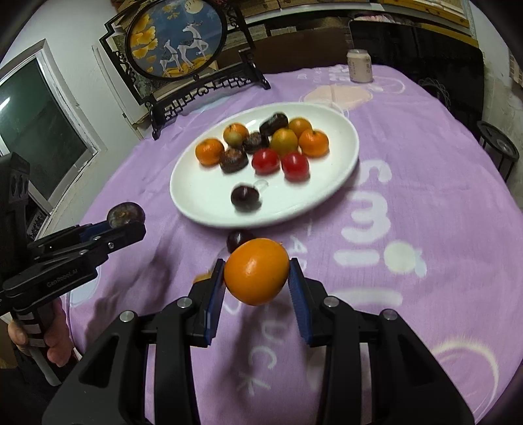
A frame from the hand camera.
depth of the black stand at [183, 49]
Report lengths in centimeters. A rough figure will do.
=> 41 centimeters.
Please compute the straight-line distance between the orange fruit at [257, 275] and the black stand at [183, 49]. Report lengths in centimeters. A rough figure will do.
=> 63 centimeters.
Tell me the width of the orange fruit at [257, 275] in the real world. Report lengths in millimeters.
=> 38 millimeters.
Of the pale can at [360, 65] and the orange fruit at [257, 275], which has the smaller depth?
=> The orange fruit.
